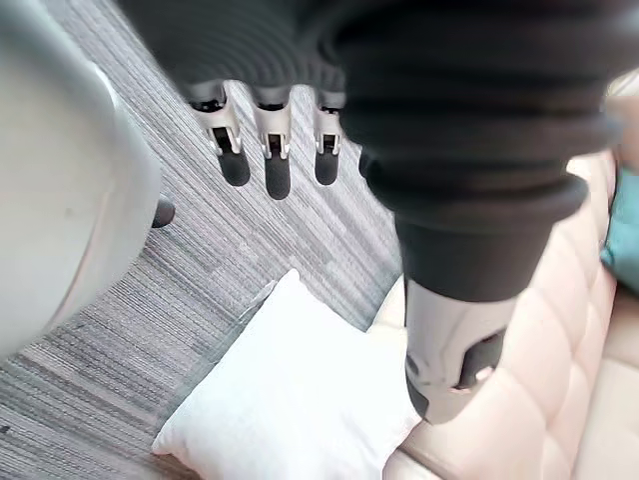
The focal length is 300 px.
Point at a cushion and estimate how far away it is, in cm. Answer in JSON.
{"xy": [620, 255], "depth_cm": 84.4}
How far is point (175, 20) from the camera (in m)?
0.062
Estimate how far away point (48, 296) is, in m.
0.190
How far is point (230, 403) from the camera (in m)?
0.505
